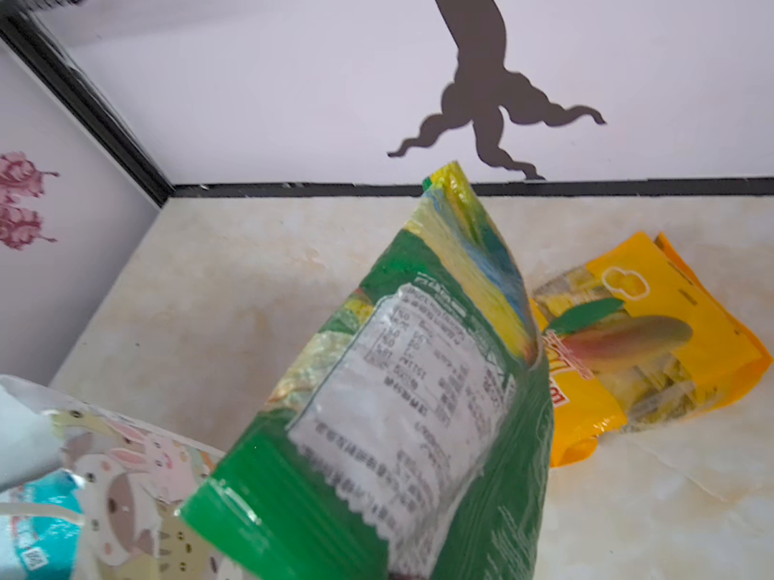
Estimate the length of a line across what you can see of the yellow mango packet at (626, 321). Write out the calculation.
True span ≈ 13.4 cm
Edges: (602, 256), (665, 422)
Span in pixels = √((665 − 602)² + (422 − 256)²) = 178 px
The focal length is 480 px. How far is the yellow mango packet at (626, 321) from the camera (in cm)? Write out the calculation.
Depth = focal length × true span / span in pixels = 480 × 13.4 / 178 = 36.1 cm
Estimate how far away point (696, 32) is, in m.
0.406
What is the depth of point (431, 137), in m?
0.584
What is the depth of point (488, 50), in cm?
48.1
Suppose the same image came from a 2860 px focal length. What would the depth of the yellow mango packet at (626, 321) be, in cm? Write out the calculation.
Depth = focal length × true span / span in pixels = 2860 × 13.4 / 178 = 215.3 cm
